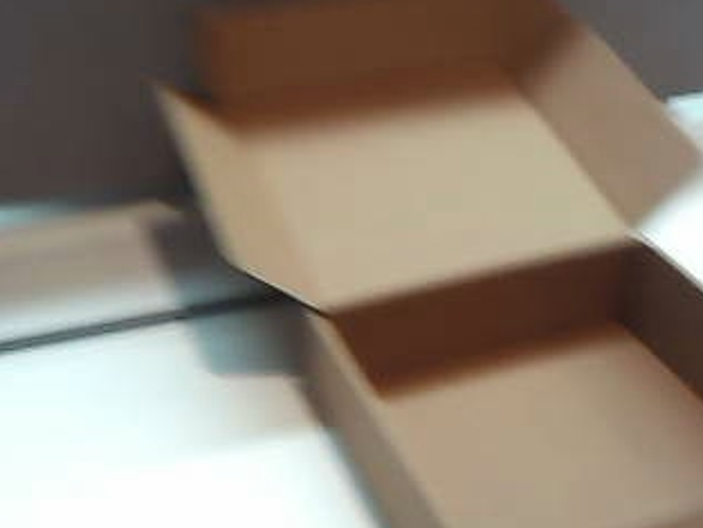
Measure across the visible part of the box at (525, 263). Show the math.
Real span ≈ 25.9 cm
Edges: (315, 387), (697, 164)
Apparent span = √((697 − 315)² + (387 − 164)²) = 442 px
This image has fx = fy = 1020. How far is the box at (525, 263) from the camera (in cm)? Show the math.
Depth = focal length × real span / apparent span = 1020 × 25.9 / 442 = 59.8 cm
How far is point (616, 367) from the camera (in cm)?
59.2
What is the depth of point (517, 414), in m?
0.560
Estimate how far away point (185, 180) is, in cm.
73.3
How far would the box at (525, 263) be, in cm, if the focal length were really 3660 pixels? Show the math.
Depth = focal length × real span / apparent span = 3660 × 25.9 / 442 = 214.5 cm
